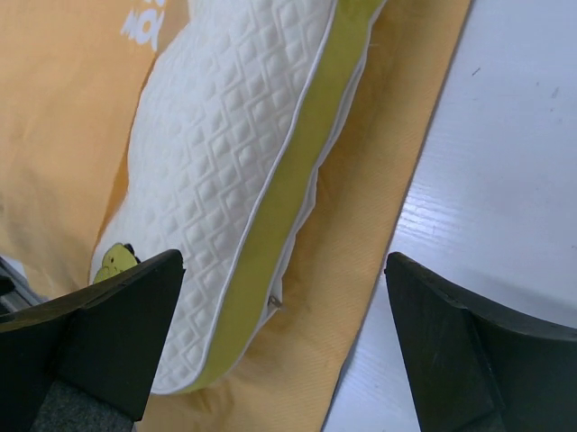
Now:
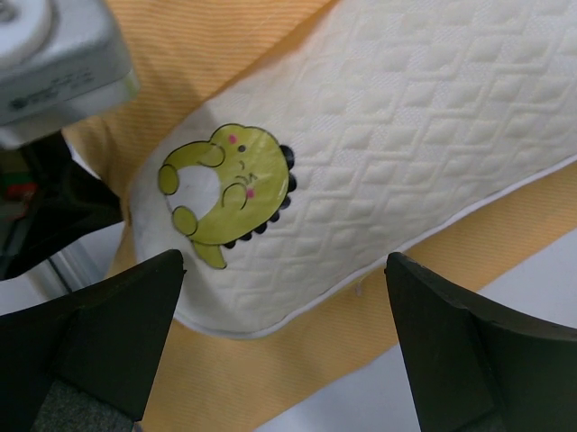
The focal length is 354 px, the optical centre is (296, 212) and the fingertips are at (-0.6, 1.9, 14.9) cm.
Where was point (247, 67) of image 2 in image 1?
[105, 217]
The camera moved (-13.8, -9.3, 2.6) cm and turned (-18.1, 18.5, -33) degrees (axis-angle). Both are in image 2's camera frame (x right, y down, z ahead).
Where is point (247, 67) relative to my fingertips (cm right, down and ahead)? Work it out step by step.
Same point in image 1: (105, 217)
Lens distortion: small
Without the rotation = (105, 217) rotated by (18.1, -18.5, 33) degrees = (-30, -104)
Shift in x = -30 - 247 = -277 px
Pixels from centre = -30 - 296 = -326 px
Depth = (focal length * move right - pixels from centre * move ahead) / shift = (354 * (-13.8) - (-326) * 2.6) / (-277) = (-4885.2 - (-847.6)) / (-277) = -4037.6 / (-277) = 14.6 cm
Right of the camera = (x - centre x) * depth / focal length = (247 - 296) * 14.6 / 354 = -2.0 cm
Down from the camera = (y - centre y) * depth / focal length = (67 - 212) * 14.6 / 354 = -6.0 cm
From the fingertips = (right, down, depth) - fingertips = (-2.0, -6.0, 14.6) - (-0.6, 1.9, 14.9) = (-1.4, -7.9, -0.3) cm
Between the fingers? no
